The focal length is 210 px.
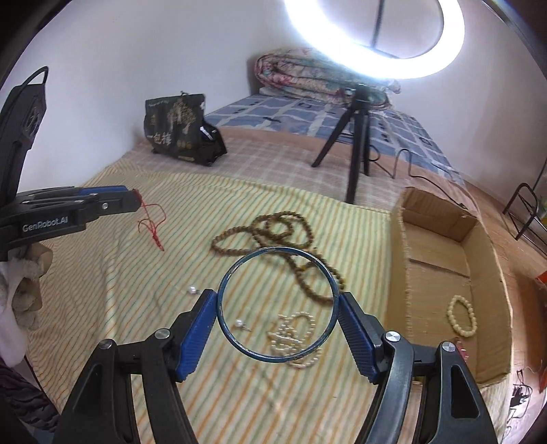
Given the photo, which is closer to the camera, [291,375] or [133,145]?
[291,375]

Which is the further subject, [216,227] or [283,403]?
[216,227]

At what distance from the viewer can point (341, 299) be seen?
10.8 centimetres

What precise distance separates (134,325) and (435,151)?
1046 mm

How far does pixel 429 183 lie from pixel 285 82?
0.878 meters

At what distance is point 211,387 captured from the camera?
0.151 metres

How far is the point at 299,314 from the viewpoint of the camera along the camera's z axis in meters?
0.201

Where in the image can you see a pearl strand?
(296,331)

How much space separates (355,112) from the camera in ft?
0.872

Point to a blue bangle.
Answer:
[232,338]

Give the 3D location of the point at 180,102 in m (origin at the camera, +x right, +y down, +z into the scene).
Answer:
(-0.189, -0.270, 0.325)

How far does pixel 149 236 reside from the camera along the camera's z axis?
26.4cm

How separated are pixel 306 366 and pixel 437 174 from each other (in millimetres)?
634

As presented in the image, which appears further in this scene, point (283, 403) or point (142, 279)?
point (142, 279)

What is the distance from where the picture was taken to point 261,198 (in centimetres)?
32.1

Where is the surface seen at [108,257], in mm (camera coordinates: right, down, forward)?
(-244, 29, 236)

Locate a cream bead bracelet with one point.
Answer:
[462, 316]

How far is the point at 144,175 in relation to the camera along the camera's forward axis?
0.368 meters

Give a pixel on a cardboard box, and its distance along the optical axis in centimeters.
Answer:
[441, 246], 25.6 centimeters

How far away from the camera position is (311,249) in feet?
0.854

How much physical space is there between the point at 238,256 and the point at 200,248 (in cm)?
5.3
